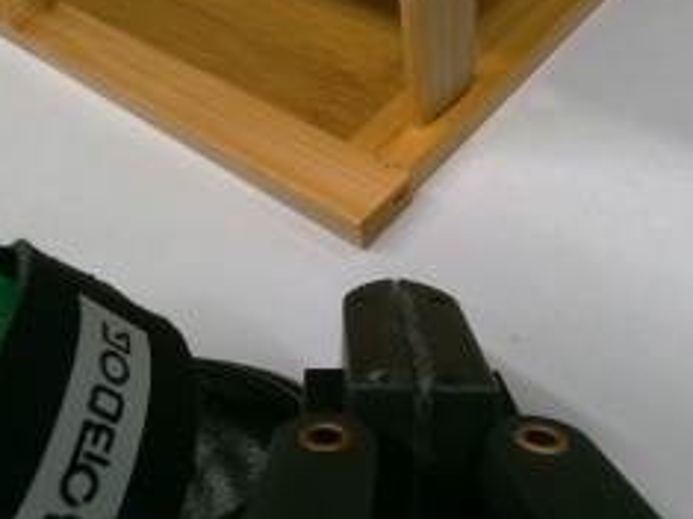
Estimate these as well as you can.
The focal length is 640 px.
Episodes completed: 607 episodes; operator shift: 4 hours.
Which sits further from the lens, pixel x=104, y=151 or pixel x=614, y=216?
Pixel x=104, y=151 lies farther out.
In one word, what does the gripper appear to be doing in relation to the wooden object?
Approaching
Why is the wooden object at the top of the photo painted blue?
It is not blue; it is light brown.
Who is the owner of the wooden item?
The photo does not show who owns the wooden item.
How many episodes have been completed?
607 episodes
